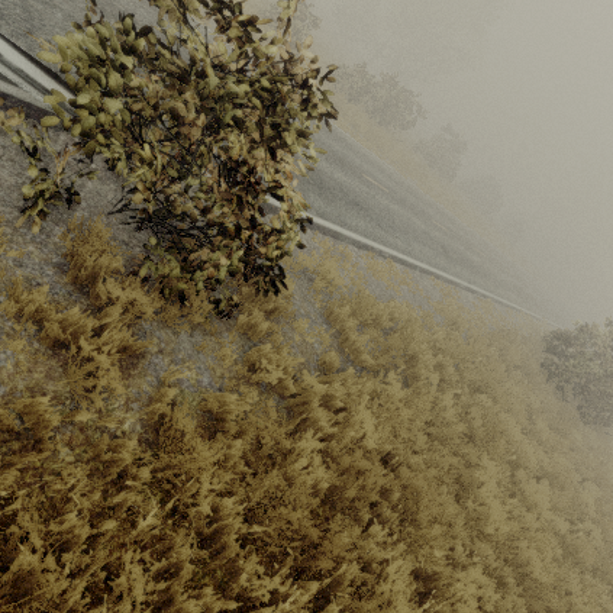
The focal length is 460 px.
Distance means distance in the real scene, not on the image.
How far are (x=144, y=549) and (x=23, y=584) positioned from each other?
833mm

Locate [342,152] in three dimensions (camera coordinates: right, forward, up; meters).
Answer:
(1.20, 14.71, 4.91)

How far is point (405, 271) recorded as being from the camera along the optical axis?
1204cm

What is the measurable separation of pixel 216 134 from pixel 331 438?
11.7 feet

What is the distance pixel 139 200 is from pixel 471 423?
274 inches

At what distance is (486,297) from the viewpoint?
60.4 feet

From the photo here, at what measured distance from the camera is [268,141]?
3.44m

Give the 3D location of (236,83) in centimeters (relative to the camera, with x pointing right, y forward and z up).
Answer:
(-47, 327, 156)

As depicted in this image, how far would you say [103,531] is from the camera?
3323 mm

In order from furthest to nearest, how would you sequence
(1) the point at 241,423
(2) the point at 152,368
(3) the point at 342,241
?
(3) the point at 342,241
(1) the point at 241,423
(2) the point at 152,368

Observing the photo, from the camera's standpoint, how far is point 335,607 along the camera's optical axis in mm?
3902

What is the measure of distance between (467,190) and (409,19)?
16805mm

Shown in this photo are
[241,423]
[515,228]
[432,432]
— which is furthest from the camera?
[515,228]

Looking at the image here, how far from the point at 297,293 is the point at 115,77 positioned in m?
4.32

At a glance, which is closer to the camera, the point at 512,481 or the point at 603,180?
the point at 512,481

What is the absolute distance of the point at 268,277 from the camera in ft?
15.9

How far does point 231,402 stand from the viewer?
4.44 meters

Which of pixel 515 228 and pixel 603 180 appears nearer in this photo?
pixel 515 228

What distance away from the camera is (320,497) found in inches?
185

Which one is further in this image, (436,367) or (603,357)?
(603,357)

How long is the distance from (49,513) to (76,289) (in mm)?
1874

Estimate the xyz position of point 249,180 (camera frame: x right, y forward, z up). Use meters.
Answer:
(-0.40, 3.42, 0.93)
